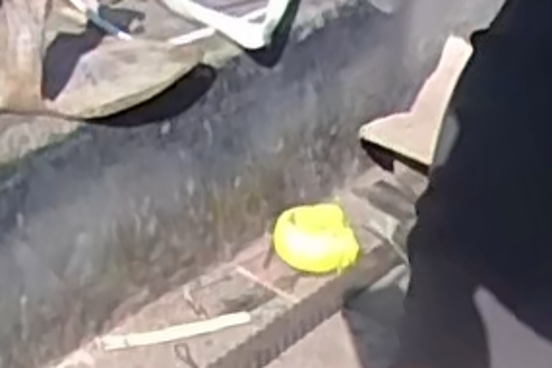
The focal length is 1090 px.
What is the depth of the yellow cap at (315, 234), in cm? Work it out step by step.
Edges: (271, 244), (359, 244)
Actual span ≈ 6.7 cm
Apparent span = 359 - 271 = 88 px
Distance from the camera = focal length * actual span / apparent span = 1090 * 6.7 / 88 = 83.0 cm
